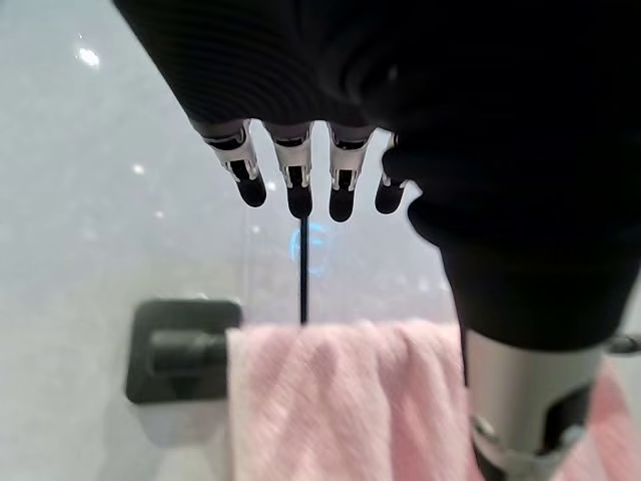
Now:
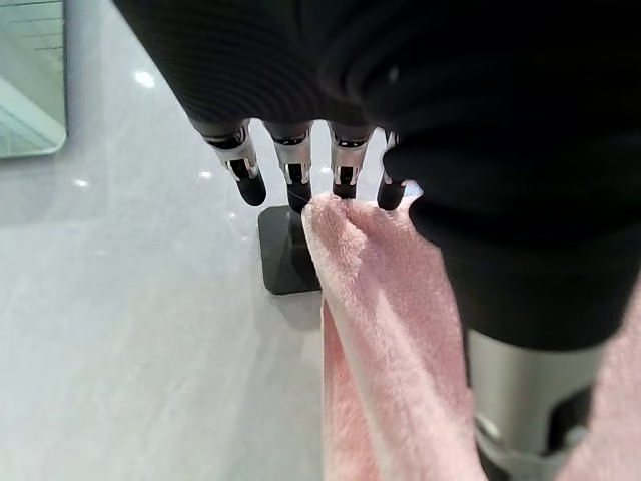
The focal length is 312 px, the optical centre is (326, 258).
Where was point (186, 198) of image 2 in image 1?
[25, 277]
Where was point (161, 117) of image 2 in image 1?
[14, 174]
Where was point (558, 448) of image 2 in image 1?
on the gripper
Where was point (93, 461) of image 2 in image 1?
out of view
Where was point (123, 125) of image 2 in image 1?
out of view
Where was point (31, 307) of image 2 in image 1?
out of view
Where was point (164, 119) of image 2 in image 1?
[18, 177]
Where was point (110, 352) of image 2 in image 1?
out of view
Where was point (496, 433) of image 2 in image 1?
on the gripper
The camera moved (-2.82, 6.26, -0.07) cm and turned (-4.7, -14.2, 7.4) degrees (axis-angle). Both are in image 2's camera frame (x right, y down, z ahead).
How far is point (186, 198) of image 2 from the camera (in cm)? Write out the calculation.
In image 1: (25, 277)
Lens distortion: small
Without the rotation = (25, 277) rotated by (4.7, 14.2, -7.4) degrees = (151, 278)
Disparity in y = 278 - 198 = 80 px
Pixels from centre = 278 - 258 = 20 px
Depth = (focal length * move down - pixels from centre * move ahead) / disparity = (312 * 6.26 - 20 * (-0.07)) / 80 = (1953.12 - (-1.4)) / 80 = 1954.52 / 80 = 24.4 cm
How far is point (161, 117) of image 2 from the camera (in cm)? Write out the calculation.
In image 1: (14, 174)
Lens distortion: small
Without the rotation = (14, 174) rotated by (4.7, 14.2, -7.4) degrees = (128, 194)
Disparity in y = 194 - 117 = 77 px
Pixels from centre = 194 - 258 = -64 px
Depth = (focal length * move down - pixels from centre * move ahead) / disparity = (312 * 6.26 - (-64) * (-0.07)) / 77 = (1953.12 - 4.48) / 77 = 1948.64 / 77 = 25.3 cm
